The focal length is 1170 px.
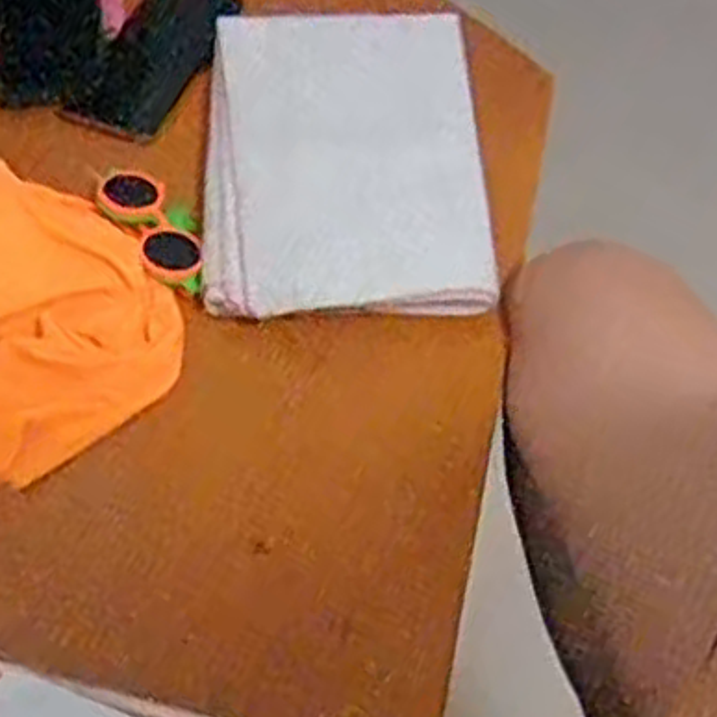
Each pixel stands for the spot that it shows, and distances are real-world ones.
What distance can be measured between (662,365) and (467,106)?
8.66 inches

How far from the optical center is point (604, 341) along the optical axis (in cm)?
67.2

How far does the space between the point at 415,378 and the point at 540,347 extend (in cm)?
7.9

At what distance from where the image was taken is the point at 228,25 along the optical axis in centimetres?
78.8

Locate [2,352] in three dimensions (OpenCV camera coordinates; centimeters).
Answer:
(-20.6, -0.3, 66.8)

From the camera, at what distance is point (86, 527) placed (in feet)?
2.113

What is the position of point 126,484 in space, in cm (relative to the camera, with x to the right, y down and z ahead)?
(-12.9, 7.0, 65.1)

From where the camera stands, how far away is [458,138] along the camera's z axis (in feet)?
2.465

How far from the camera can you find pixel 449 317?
2.304 feet

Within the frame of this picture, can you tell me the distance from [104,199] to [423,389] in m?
0.240

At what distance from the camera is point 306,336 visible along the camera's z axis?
67.6cm

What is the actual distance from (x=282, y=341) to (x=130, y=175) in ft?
0.567

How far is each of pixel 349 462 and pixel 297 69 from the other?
27.4 centimetres

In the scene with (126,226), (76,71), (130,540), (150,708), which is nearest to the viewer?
(150,708)

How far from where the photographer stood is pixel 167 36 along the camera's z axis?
2.659 ft

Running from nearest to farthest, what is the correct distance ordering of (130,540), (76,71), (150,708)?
(150,708) < (130,540) < (76,71)

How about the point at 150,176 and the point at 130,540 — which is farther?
the point at 150,176

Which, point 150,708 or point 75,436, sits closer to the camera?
point 150,708

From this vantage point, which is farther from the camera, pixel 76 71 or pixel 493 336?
pixel 76 71

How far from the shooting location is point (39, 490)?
0.647 meters

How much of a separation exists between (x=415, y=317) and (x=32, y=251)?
23.7 cm

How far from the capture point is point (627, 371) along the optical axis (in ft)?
2.215

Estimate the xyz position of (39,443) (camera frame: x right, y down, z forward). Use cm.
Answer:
(-17.9, 4.8, 65.3)
